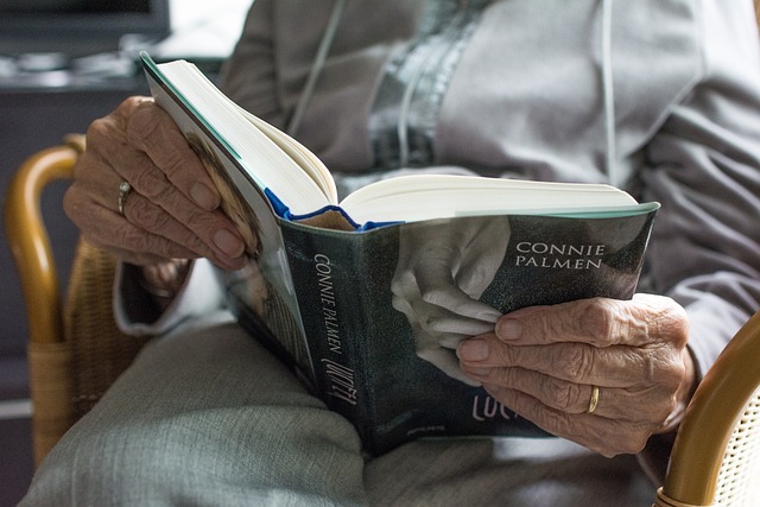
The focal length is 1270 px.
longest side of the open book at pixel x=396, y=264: 28.0 centimeters
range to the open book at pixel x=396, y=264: 68.2 centimeters
